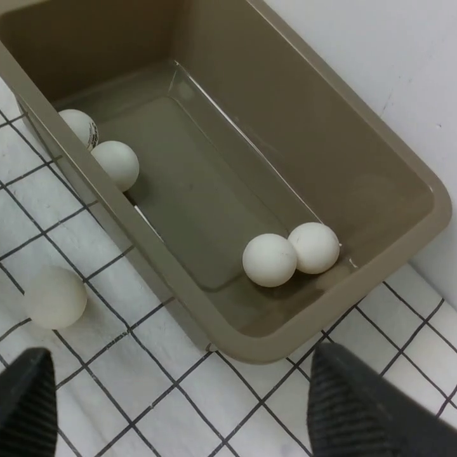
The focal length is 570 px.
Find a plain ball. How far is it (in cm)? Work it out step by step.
Position in the image: (270, 256)
Endpoints: (242, 260), (296, 260)
Apparent span = 296 − 242 = 54 px
True span ≈ 3.9 cm
Distance = focal length × true span / apparent span = 570 × 3.9 / 54 = 41.2 cm
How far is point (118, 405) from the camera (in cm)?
37.0
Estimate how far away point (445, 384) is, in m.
0.44
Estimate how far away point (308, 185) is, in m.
0.49
